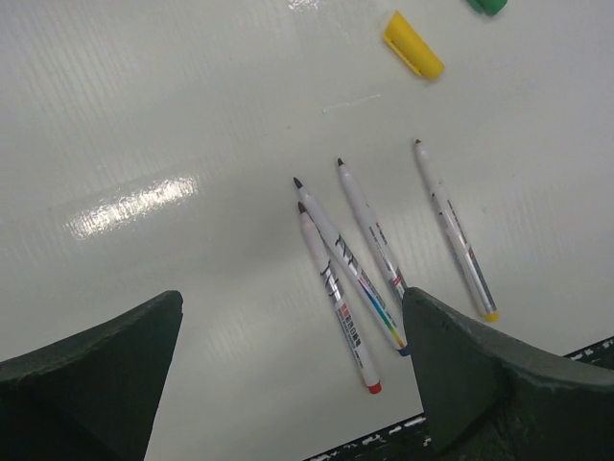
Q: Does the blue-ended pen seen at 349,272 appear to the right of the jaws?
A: yes
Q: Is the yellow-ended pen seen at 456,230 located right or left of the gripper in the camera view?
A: right
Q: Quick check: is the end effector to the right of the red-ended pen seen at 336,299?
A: no
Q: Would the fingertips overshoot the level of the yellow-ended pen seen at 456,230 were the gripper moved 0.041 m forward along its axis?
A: no
